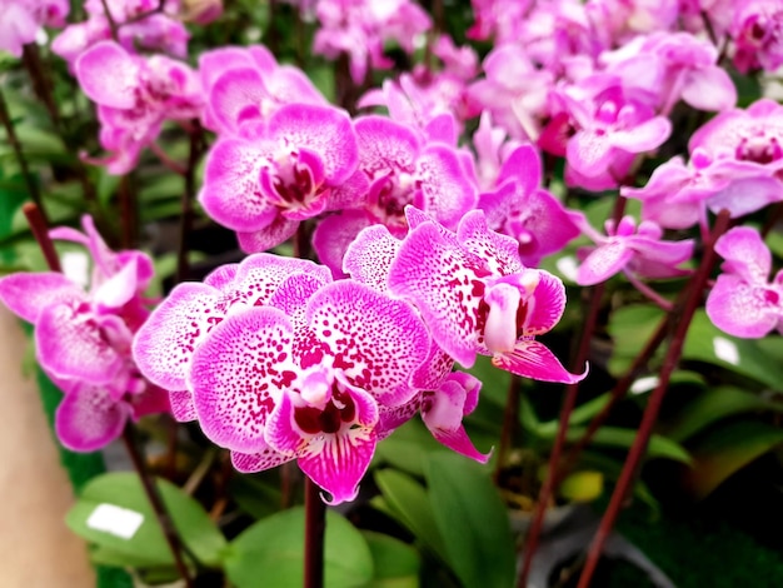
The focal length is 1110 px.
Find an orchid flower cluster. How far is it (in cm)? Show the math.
Location: (352, 345)
Endpoints: (156, 383), (562, 300)
Apparent size = √((562 - 156)² + (383 - 300)²) = 414 px
Real size ≈ 15.5 cm
Depth = focal length × real size / apparent size = 1110 × 15.5 / 414 = 41.6 cm
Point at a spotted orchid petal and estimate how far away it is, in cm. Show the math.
Location: (242, 377)
Endpoints: (220, 446), (263, 307)
Apparent size = √((263 - 220)² + (446 - 307)²) = 145 px
Real size ≈ 5.4 cm
Depth = focal length × real size / apparent size = 1110 × 5.4 / 145 = 41.3 cm
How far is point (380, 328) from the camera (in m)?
0.412
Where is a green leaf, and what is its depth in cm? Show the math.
Location: (149, 527)
Endpoints: (76, 502), (225, 542)
Apparent size = √((225 - 76)² + (542 - 502)²) = 154 px
Real size ≈ 10.5 cm
Depth = focal length × real size / apparent size = 1110 × 10.5 / 154 = 75.7 cm
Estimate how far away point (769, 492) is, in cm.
97.3
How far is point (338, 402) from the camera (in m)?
0.415
